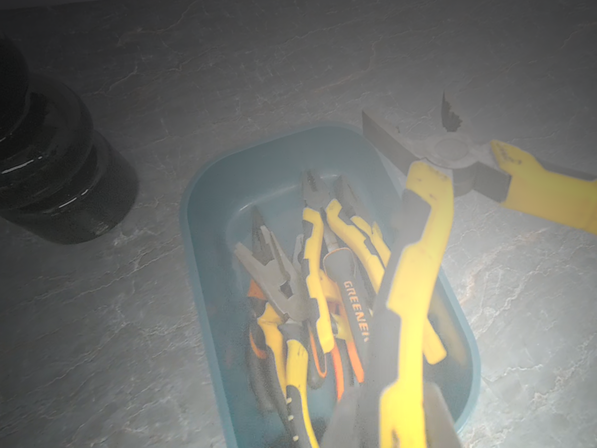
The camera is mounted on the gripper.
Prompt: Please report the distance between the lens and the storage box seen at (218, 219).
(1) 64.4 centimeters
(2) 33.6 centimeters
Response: 2

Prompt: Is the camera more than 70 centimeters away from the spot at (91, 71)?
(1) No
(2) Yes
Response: 1

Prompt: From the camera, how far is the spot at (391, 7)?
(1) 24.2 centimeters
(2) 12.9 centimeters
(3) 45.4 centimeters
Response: 3

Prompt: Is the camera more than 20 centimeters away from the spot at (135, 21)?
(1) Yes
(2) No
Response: 1

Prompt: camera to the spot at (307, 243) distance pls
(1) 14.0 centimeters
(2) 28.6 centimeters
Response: 2

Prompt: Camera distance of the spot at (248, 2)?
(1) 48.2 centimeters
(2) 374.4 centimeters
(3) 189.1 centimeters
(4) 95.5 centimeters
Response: 1

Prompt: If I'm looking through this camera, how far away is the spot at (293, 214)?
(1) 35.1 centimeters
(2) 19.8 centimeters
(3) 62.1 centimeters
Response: 1

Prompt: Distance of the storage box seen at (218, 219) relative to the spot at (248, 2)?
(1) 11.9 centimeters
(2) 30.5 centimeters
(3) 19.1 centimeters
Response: 2

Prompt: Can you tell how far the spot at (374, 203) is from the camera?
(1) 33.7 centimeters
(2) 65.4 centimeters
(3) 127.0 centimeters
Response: 1

